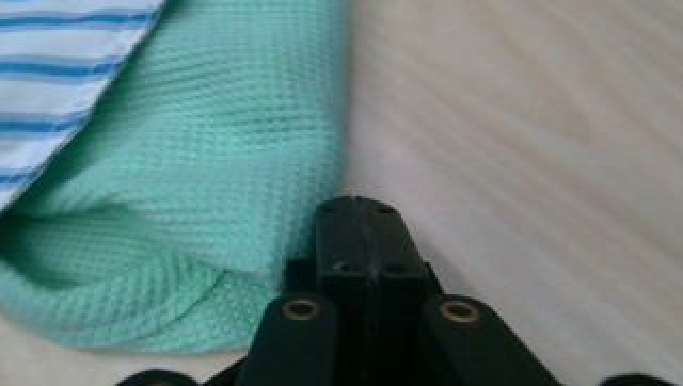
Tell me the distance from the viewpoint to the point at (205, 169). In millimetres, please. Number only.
97
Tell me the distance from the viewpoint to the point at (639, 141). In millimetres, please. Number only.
129
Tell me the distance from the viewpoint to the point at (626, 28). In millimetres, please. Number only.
145
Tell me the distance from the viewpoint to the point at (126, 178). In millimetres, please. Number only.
95
